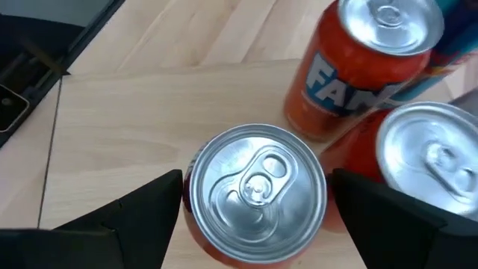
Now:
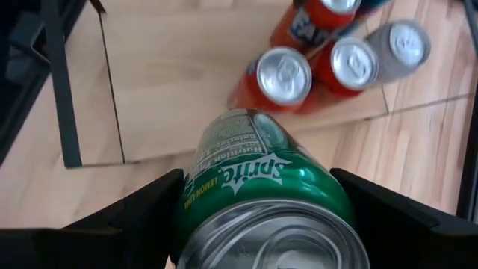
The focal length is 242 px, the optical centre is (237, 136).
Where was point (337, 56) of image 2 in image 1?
[398, 142]
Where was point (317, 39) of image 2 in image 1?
[353, 105]
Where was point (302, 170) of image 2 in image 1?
moved
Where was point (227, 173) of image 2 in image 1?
moved
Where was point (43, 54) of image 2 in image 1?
out of view
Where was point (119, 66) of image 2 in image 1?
[65, 143]
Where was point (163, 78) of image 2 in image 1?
[119, 159]
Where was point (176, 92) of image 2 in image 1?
[133, 181]
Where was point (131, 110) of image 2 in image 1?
[61, 207]
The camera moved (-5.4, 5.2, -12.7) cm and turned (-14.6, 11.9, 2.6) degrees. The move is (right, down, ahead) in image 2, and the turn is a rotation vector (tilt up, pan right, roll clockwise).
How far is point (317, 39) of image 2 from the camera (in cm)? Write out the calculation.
Match in image 1: (353, 105)
Lens distortion: small
With the camera's turn undone = (353, 105) rotated by (14.6, -11.9, -2.6) degrees = (299, 39)
Shift in x = 299 - 317 = -18 px
Pixels from centre = 299 - 237 = 62 px
Depth = (focal length * move right - pixels from centre * move ahead) / shift = (242 * (-5.4) - 62 * (-12.7)) / (-18) = (-1306.8 - (-787.4)) / (-18) = -519.4 / (-18) = 28.9 cm
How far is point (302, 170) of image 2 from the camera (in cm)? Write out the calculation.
Match in image 1: it moved, so can't triangulate
Estimated depth ~ 7.2 cm
